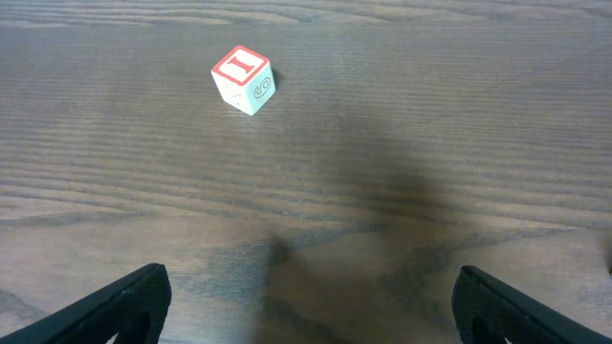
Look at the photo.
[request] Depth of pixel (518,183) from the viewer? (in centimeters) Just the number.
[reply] 18.9
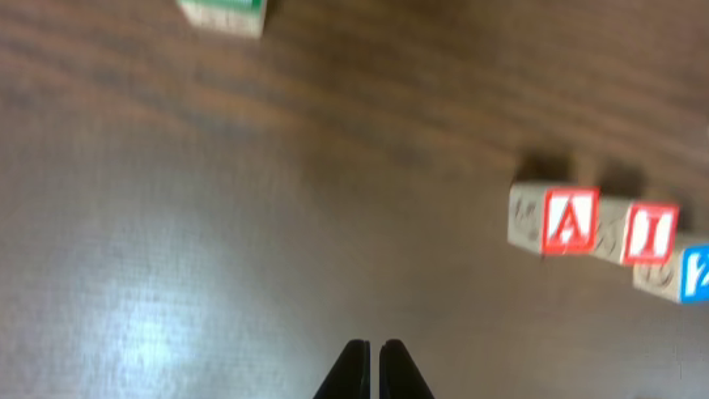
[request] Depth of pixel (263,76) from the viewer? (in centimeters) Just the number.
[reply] 19.0
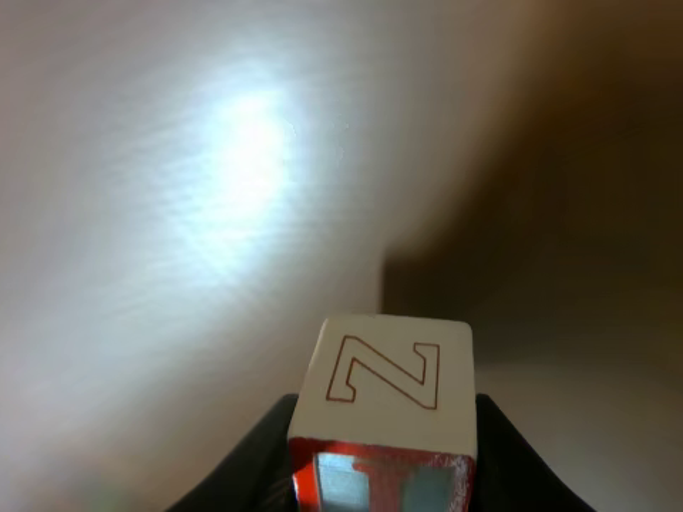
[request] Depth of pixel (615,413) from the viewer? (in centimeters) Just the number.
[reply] 11.4
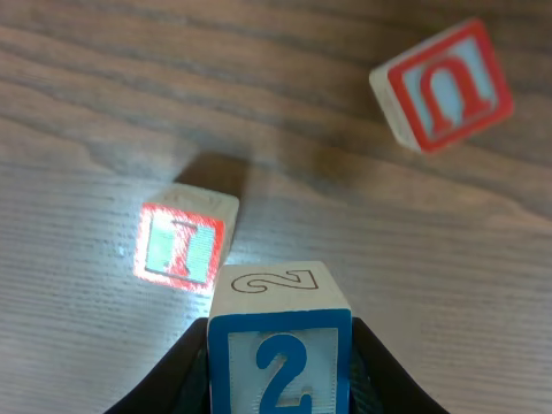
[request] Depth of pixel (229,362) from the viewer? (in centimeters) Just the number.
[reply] 7.7
